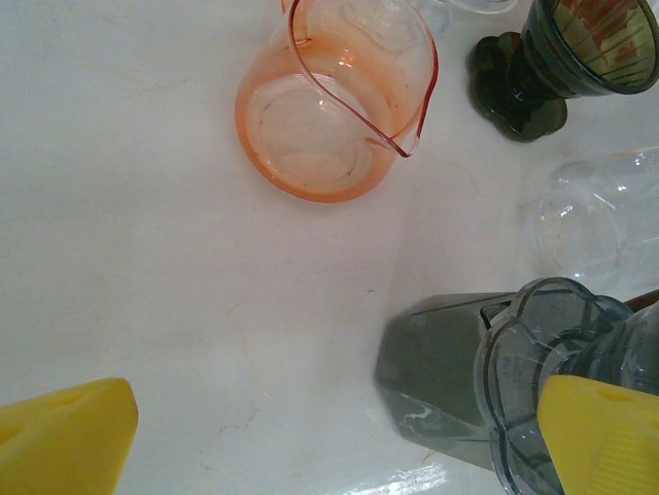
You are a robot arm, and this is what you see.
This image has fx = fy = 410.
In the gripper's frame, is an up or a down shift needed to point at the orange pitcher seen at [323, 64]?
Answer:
up
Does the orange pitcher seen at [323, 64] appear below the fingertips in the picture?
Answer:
no
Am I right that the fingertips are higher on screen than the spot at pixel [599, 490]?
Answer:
yes
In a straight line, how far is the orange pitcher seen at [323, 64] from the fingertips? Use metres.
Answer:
0.240 m
